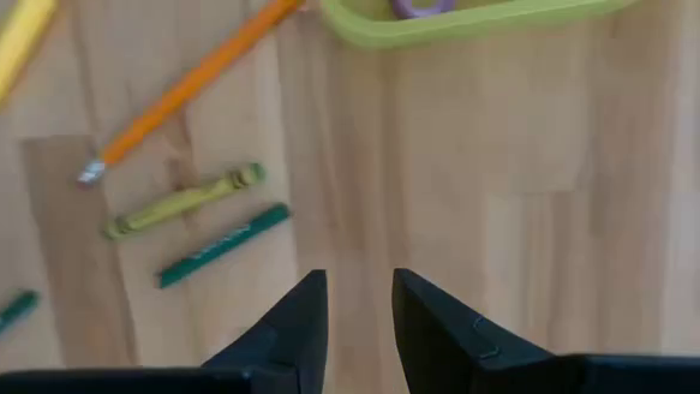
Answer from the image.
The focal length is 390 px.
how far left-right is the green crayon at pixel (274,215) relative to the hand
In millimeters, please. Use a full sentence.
To be in line with the green crayon at pixel (274,215), the fingertips should slide 33 mm left.

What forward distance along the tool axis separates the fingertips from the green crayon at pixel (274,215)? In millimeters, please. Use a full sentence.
Only counting the approach direction, the green crayon at pixel (274,215) is forward of the fingertip plane by 73 mm.

